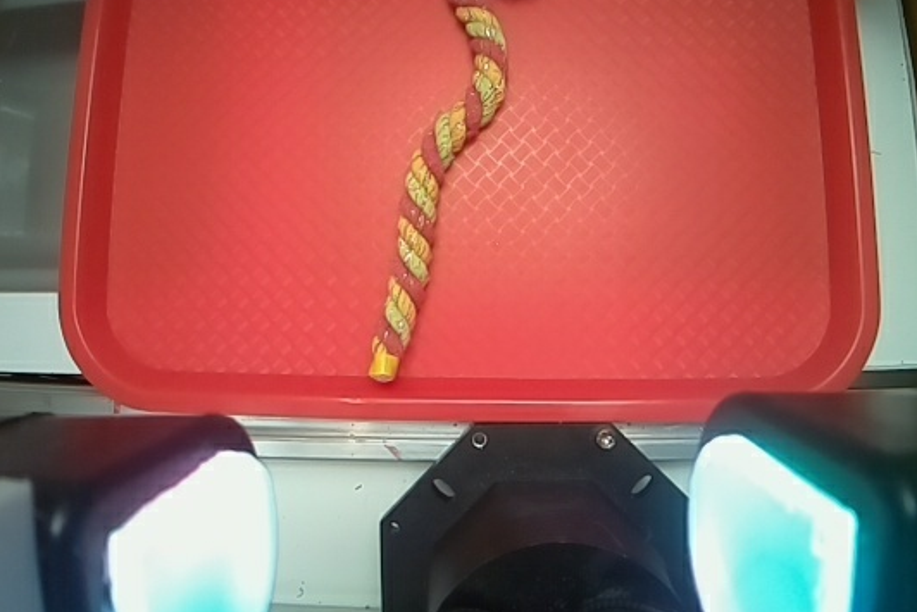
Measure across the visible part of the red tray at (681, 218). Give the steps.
True size ≈ 40.2 cm
Edges: (73, 133), (866, 133)
Size in pixels = 866 - 73 = 793 px
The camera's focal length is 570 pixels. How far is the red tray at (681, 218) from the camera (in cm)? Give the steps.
Distance = focal length × true size / size in pixels = 570 × 40.2 / 793 = 28.9 cm
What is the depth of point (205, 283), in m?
0.28
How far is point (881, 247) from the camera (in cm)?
28.1
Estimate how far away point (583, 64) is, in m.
0.29
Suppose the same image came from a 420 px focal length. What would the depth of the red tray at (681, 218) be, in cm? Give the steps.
Distance = focal length × true size / size in pixels = 420 × 40.2 / 793 = 21.3 cm
